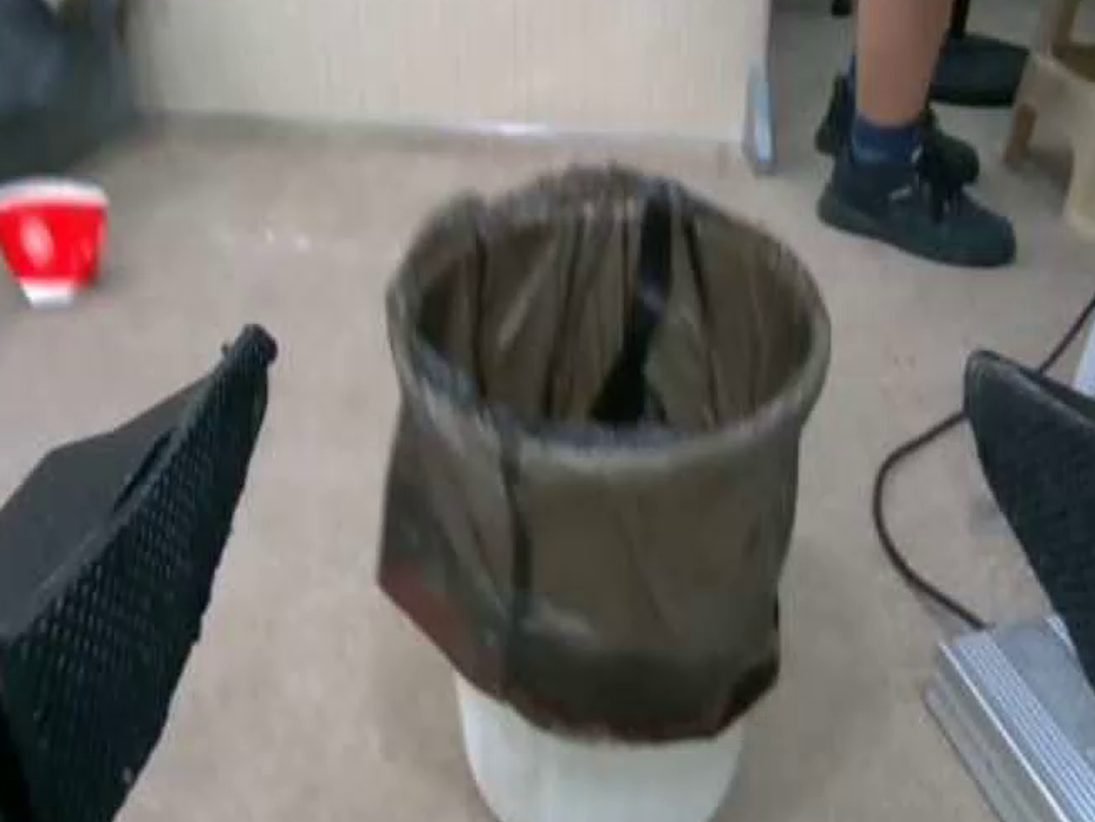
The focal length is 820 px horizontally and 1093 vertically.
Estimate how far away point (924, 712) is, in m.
0.589
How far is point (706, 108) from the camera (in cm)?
145.7
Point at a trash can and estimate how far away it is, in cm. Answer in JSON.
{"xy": [609, 346], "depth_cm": 59.9}
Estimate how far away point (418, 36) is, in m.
1.471
